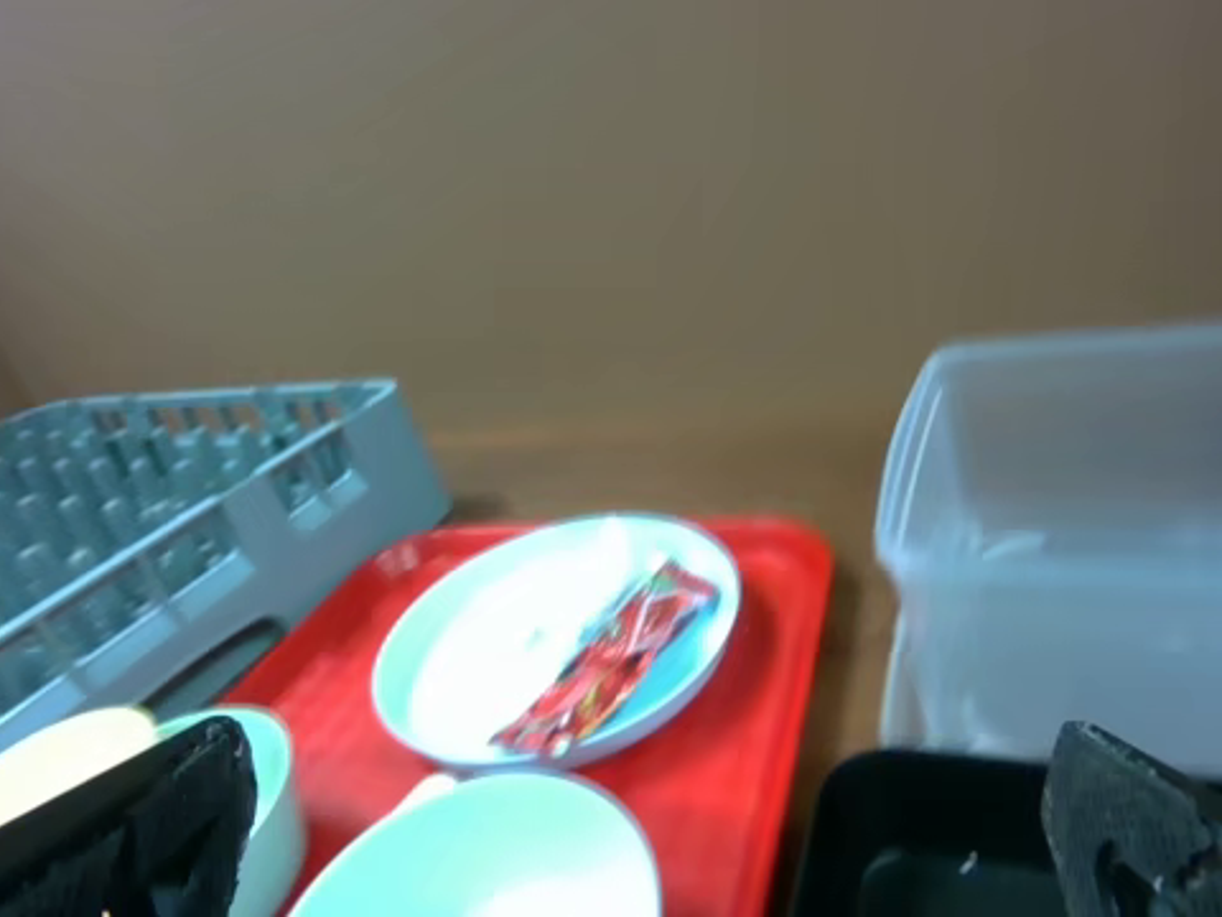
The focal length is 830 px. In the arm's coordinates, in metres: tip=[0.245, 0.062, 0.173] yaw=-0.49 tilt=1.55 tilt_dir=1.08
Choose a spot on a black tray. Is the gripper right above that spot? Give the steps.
Black tray: at (915, 811)
Spot straight below the gripper: below the picture
Offset right in the picture ≈ 0.053 m
Offset up in the picture ≈ 0.124 m
Picture right, in the arm's axes = (cos(yaw), sin(yaw)) = (cos(-0.49), sin(-0.49)) = (0.882, -0.471)
Picture up, in the arm's axes = (-sin(yaw), cos(yaw)) = (0.471, 0.882)
Move = offset right · picture right + offset up · picture up = 0.053 · (0.882, -0.471) + 0.124 · (0.471, 0.882) = (0.105, 0.084) m
Goal = tip + move = (0.245, 0.062) + (0.105, 0.084) = (0.350, 0.146) m
Length of the move = √(0.105² + 0.084²) = 0.134 m
Lined up (within 0.02 m)? 0.134 ≥ 0.02, so no
